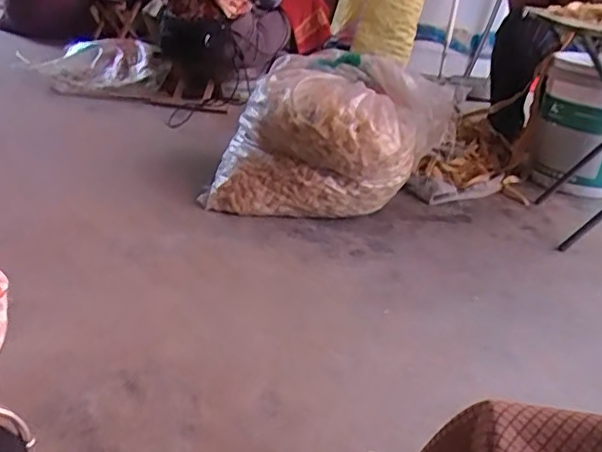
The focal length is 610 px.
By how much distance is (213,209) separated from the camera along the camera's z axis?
1.46 meters

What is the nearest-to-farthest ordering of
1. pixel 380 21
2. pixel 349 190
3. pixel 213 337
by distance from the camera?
1. pixel 213 337
2. pixel 349 190
3. pixel 380 21

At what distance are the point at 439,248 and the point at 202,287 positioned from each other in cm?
55.8

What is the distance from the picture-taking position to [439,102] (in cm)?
148.4

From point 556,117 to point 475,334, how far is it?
34.90 inches

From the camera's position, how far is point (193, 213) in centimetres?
146.3

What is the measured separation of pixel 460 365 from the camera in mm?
1000

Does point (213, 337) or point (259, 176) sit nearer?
point (213, 337)

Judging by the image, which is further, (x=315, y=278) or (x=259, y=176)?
(x=259, y=176)

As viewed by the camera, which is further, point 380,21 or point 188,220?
point 380,21

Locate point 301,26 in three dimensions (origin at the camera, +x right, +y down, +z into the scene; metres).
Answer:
(0.002, -0.780, 2.378)

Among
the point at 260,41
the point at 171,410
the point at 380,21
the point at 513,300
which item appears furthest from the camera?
the point at 380,21

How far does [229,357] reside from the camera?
3.148 ft

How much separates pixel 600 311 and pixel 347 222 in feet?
1.87

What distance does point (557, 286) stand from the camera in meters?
1.24

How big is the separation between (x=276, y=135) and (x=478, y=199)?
2.066 feet

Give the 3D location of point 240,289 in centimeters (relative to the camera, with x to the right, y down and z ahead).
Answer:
(-11.5, 12.0, 115.5)

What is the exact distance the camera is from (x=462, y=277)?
1.27 m

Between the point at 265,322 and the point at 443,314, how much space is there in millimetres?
366

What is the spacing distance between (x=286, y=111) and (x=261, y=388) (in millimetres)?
738

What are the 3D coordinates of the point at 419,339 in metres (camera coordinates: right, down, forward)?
(0.210, 0.202, 1.081)

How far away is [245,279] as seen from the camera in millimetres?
1186

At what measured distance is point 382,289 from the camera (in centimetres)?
120.6
